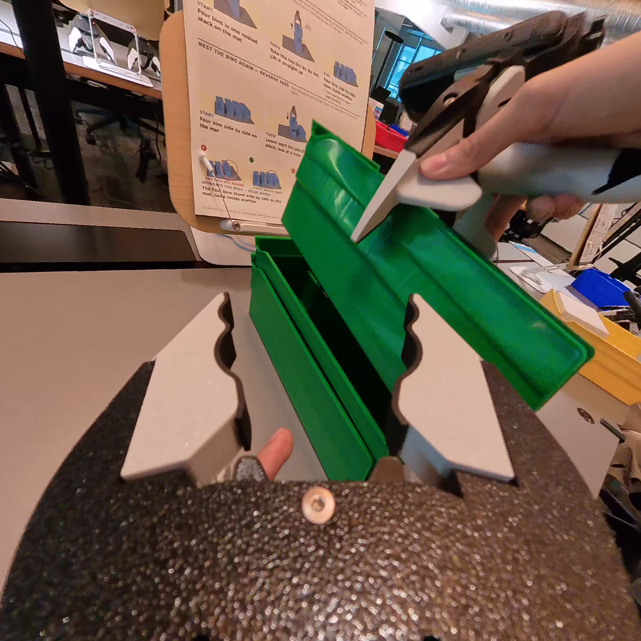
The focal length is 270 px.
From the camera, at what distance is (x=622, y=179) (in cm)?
14.6

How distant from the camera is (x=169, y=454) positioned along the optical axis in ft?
0.203

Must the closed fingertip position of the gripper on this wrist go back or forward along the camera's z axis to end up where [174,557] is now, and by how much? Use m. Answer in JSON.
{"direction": "back", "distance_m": 0.109}

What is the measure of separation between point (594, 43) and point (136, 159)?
2.820m

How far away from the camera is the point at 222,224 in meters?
0.382

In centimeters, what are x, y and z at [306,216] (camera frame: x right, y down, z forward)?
(-1.3, -10.1, 26.2)

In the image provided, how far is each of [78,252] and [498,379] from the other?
0.513 meters

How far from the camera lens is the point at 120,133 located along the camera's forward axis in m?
2.360

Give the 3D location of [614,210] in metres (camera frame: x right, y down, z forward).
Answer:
(1.083, -0.407, 0.992)

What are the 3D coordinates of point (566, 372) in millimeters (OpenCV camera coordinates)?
(118, 25, 128)

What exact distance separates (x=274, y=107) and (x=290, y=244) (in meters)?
0.195

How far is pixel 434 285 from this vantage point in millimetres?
174

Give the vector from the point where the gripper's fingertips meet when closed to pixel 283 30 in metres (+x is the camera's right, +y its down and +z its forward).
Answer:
(-0.049, -0.367, 0.201)

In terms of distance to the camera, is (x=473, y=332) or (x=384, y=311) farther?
(x=384, y=311)

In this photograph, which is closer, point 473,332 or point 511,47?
point 473,332

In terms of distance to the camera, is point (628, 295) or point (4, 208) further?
point (628, 295)

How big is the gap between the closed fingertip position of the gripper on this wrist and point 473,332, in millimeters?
92

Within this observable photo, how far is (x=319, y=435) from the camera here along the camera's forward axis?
0.282 meters

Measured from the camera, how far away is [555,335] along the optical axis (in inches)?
5.13

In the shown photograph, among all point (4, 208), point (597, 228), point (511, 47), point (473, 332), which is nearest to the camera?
point (473, 332)

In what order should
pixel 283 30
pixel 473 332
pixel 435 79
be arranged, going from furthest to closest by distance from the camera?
pixel 283 30
pixel 435 79
pixel 473 332

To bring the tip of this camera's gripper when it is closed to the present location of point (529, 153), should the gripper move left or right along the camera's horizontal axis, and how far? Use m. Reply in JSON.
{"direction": "right", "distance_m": 0.130}

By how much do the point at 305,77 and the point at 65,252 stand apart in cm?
42.1

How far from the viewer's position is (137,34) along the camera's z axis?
1112mm

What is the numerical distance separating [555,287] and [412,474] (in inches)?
61.31

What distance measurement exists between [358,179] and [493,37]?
0.128 meters

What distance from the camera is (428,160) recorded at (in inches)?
6.78
